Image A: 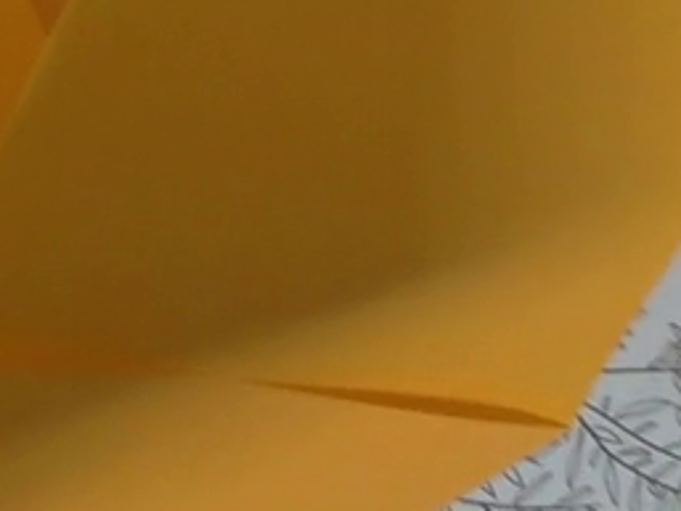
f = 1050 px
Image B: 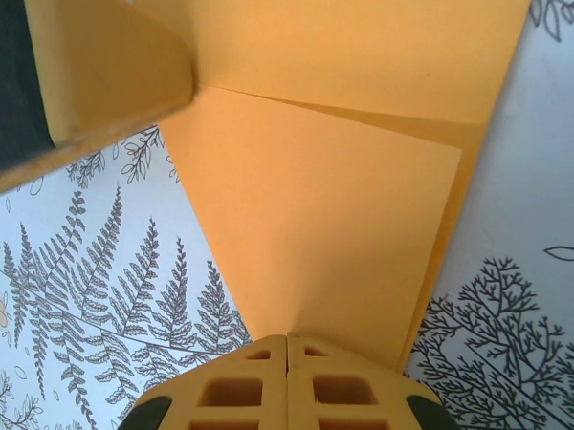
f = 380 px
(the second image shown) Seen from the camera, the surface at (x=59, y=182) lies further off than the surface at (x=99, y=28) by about 7.2 cm.
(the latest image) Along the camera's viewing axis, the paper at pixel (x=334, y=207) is 8.3 cm out.
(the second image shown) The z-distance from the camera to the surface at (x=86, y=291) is 13.9 cm.
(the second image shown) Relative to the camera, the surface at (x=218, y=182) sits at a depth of 10.0 cm.
